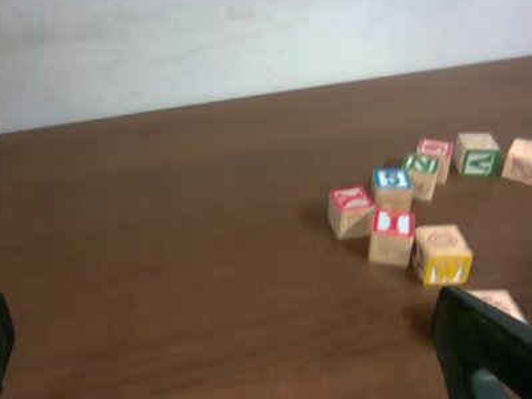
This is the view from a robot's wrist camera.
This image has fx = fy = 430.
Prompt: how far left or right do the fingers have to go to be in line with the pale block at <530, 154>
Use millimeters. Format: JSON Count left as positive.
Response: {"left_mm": -281}

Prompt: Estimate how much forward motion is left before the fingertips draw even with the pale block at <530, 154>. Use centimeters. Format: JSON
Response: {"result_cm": 28.6}

